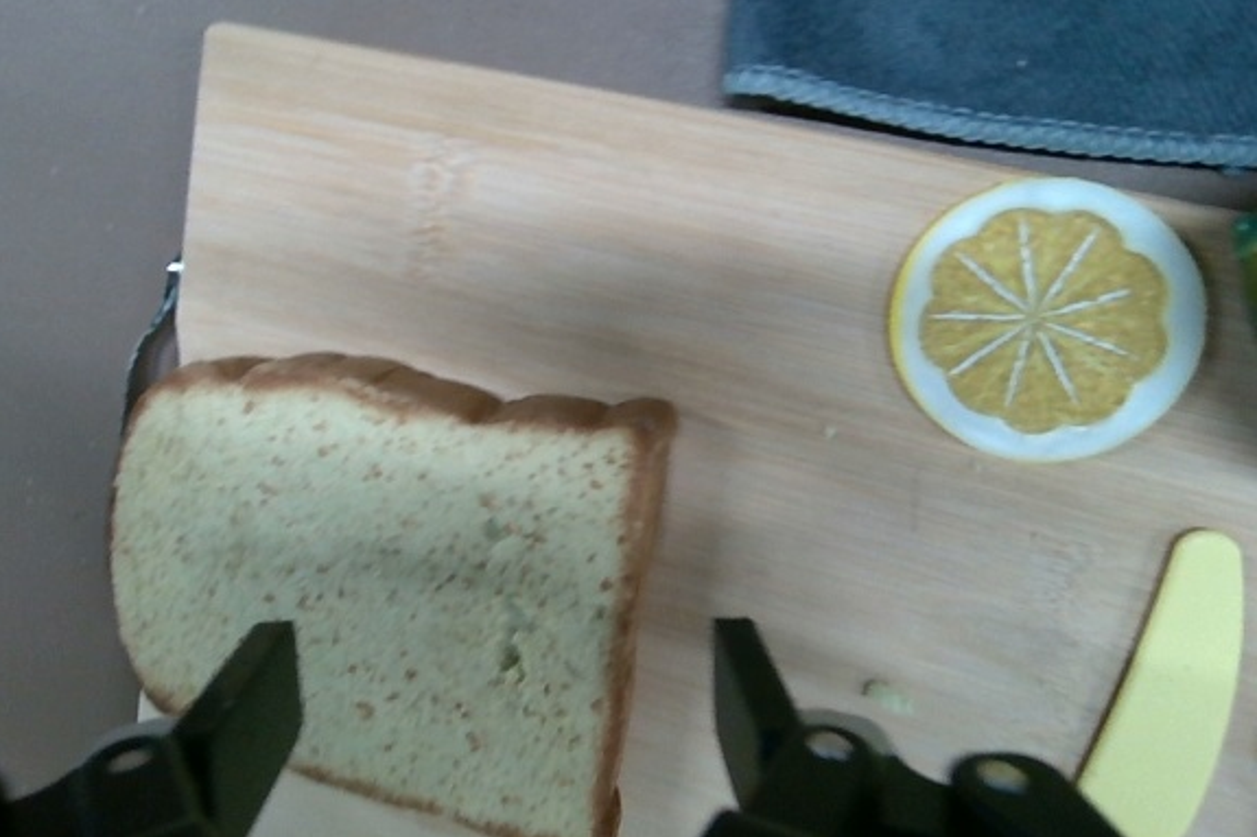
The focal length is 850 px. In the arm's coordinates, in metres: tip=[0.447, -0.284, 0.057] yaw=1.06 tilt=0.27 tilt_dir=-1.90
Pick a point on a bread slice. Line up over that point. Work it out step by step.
Bread slice: at (449, 538)
Where the gripper would land: (552, 569)
Error right in the picture: about -0.026 m
Error up in the picture: about 0.005 m
Picture right, in the arm's axes = (cos(yaw), sin(yaw)) = (cos(1.06), sin(1.06)) = (0.489, 0.872)
Picture up, in the arm's axes = (-sin(yaw), cos(yaw)) = (-0.872, 0.489)
Move = error right * picture right + error up * picture up = -0.026 * (0.489, 0.872) + 0.005 * (-0.872, 0.489) = (-0.017, -0.020) m
Goal = tip + move = (0.447, -0.284) + (-0.017, -0.020) = (0.430, -0.304) m
Distance to move = sqrt((-0.017)^2 + (-0.020)^2) = 0.026 m
Lined up before moving (within 0.02 m)? 0.026 >= 0.02, so no
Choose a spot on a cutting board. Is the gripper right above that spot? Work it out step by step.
Cutting board: at (517, 234)
Where the gripper would land: (552, 569)
Error right in the picture: about -0.013 m
Error up in the picture: about 0.076 m
Picture right, in the arm's axes = (cos(yaw), sin(yaw)) = (cos(1.06), sin(1.06)) = (0.489, 0.872)
Picture up, in the arm's axes = (-sin(yaw), cos(yaw)) = (-0.872, 0.489)
Move = error right * picture right + error up * picture up = -0.013 * (0.489, 0.872) + 0.076 * (-0.872, 0.489) = (-0.073, 0.026) m
Goal = tip + move = (0.447, -0.284) + (-0.073, 0.026) = (0.374, -0.258) m
Distance to move = sqrt((-0.073)^2 + 0.026^2) = 0.077 m
Lined up (within 0.02 m)? 0.077 >= 0.02, so no
